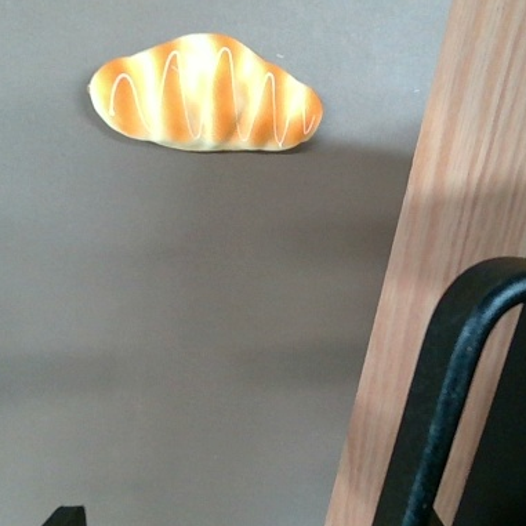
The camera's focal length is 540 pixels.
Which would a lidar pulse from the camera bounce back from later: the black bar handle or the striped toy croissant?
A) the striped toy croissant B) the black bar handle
A
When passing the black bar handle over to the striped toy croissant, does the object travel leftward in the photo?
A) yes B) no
A
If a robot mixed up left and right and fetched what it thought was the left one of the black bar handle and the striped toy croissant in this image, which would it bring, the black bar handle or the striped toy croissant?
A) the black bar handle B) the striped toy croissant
A
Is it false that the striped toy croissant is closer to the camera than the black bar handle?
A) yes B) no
A
